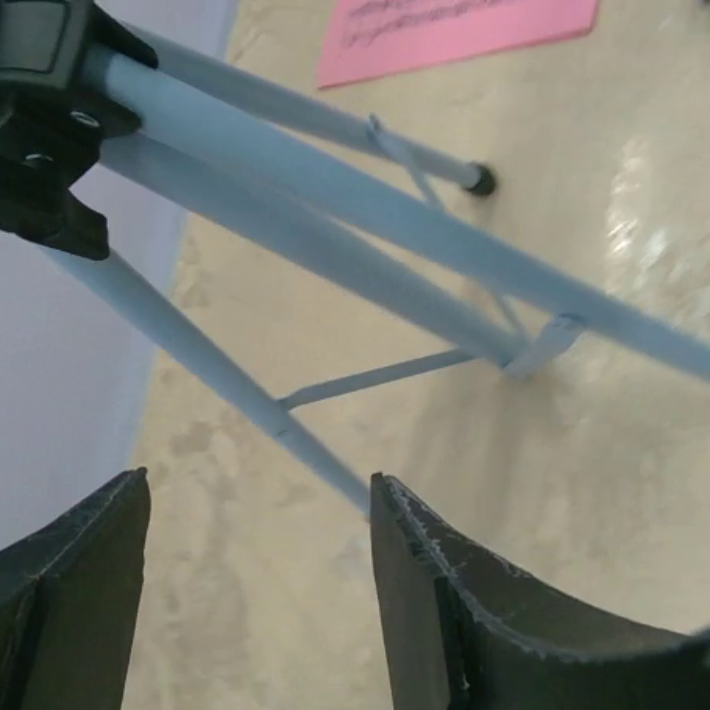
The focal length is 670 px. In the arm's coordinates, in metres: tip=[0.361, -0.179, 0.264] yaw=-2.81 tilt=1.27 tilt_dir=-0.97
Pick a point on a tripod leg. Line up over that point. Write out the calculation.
Tripod leg: pixel (434, 234)
Going straight down, the gripper lands at: (590, 556)
Error right in the image: about 0.029 m, after correcting for the viewing angle (in raw pixels, the point is left of the landing spot)
Error up in the image: about 0.070 m
Image right, in the arm's axes = (cos(yaw), sin(yaw)) = (cos(-2.81), sin(-2.81)) = (-0.946, -0.326)
Image up, in the arm's axes = (-sin(yaw), cos(yaw)) = (0.326, -0.946)
Move = error right * image right + error up * image up = 0.029 * (-0.946, -0.326) + 0.070 * (0.326, -0.946) = (-0.005, -0.076) m
New position = tip + move = (0.361, -0.179) + (-0.005, -0.076) = (0.356, -0.255) m
Length of the move = sqrt((-0.005)^2 + (-0.076)^2) = 0.076 m
Lined up to begin with (within 0.02 m)? 0.076 >= 0.02, so no
